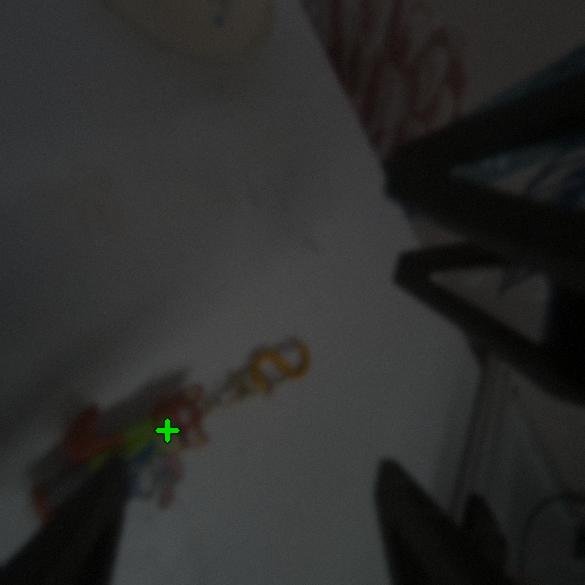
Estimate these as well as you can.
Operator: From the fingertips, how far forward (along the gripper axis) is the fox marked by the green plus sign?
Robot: 48 millimeters or so.
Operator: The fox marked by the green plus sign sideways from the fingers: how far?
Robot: Something like 41 millimeters left.
